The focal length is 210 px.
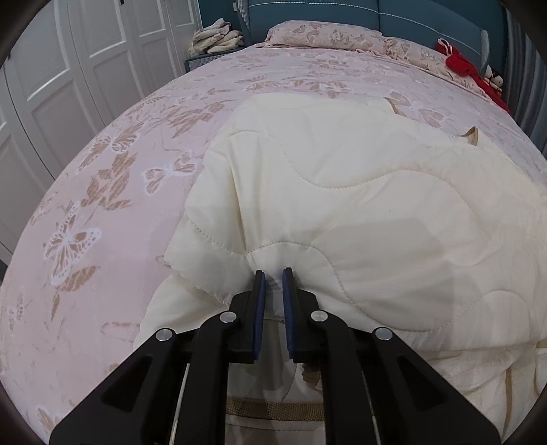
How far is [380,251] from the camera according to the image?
94 millimetres

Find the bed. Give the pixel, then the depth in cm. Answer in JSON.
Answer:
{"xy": [113, 191], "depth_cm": 18.9}

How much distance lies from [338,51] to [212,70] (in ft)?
2.081

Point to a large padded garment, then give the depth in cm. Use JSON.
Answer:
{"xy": [359, 212], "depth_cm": 10.5}

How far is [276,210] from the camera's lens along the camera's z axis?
4.78 inches

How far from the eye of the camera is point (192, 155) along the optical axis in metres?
0.211

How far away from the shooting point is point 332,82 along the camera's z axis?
1.162 ft

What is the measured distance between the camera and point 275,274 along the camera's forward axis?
0.117 meters

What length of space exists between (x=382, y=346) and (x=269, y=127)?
152 mm

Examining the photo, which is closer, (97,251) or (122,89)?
(97,251)

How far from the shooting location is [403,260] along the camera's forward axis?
89 mm

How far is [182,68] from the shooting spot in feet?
3.851

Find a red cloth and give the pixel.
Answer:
(461, 65)

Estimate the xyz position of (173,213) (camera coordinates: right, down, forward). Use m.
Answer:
(-0.084, -0.008, 0.163)

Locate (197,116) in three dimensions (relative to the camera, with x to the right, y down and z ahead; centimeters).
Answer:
(-11.6, -16.1, 27.9)

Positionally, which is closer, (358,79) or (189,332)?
(189,332)

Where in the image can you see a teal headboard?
[392,15]

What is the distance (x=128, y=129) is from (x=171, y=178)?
0.753ft

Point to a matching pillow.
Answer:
(325, 34)

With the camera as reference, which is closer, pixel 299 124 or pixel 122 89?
pixel 299 124

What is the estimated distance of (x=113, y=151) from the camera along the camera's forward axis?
247mm

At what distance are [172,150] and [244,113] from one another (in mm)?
111
